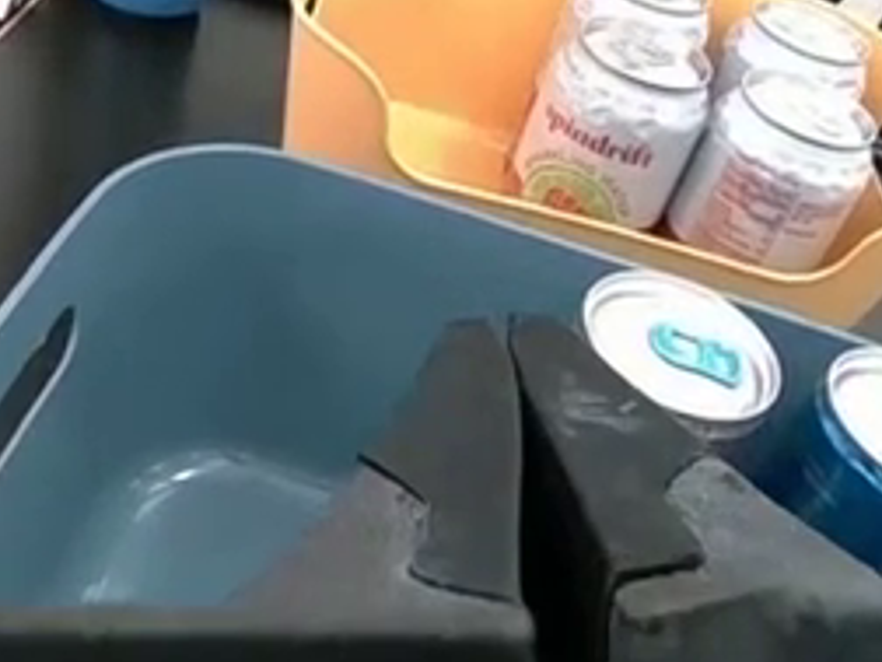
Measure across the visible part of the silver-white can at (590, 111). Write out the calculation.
True size ≈ 6.5 cm
Edges: (536, 91), (690, 148)
Size in pixels = √((690 - 536)² + (148 - 91)²) = 164 px
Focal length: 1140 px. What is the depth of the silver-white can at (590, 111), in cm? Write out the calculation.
Depth = focal length · true size / size in pixels = 1140 · 6.5 / 164 = 45.2 cm
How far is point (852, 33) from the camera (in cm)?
50.2
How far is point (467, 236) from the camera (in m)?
0.337
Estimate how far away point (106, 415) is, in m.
0.340
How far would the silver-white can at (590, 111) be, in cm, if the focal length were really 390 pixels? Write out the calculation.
Depth = focal length · true size / size in pixels = 390 · 6.5 / 164 = 15.5 cm
